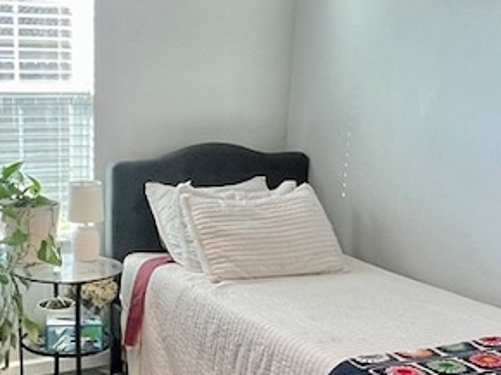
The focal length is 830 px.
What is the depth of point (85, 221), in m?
3.436
